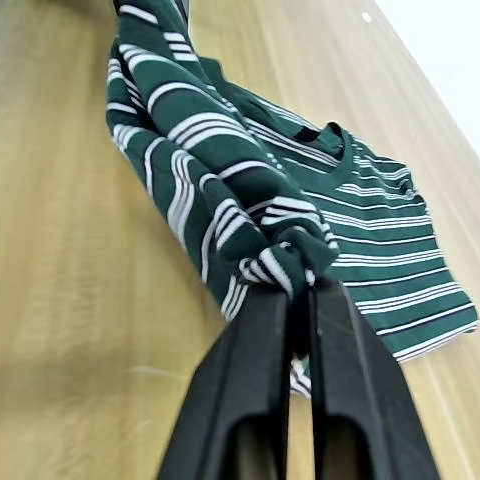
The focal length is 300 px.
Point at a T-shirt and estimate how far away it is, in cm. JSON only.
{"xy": [279, 200], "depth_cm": 11.7}
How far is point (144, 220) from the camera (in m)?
0.18
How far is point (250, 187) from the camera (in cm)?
12.4
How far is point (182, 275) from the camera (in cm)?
17.4
